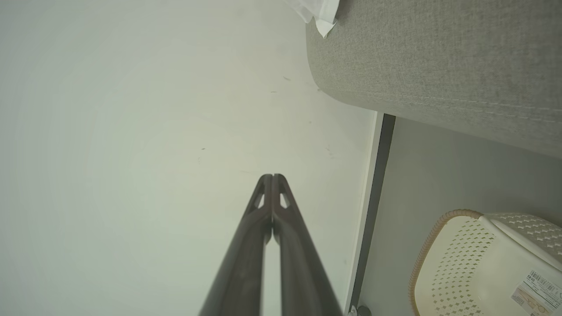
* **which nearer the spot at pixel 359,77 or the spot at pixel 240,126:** the spot at pixel 359,77
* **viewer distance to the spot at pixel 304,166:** 0.687 m
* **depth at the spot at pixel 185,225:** 0.717 m
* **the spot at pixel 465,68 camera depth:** 0.128 m
